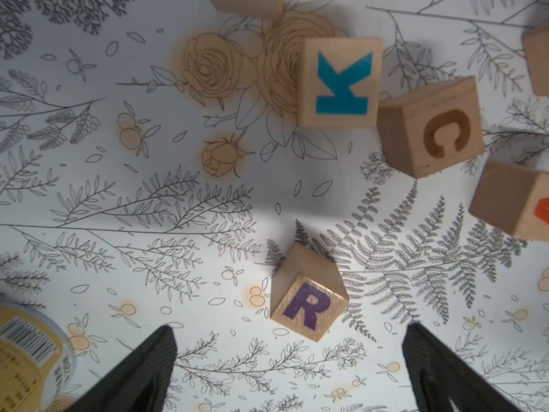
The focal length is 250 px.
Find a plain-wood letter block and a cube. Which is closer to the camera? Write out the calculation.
Plain-wood letter block: at (308, 292), depth ≈ 11.8 cm
Cube: at (338, 62), depth ≈ 9.0 cm
Comparison: 9.0 < 11.8
Closer to the camera: cube
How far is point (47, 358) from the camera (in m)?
0.142
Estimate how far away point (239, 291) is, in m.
0.150
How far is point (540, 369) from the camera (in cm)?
17.5
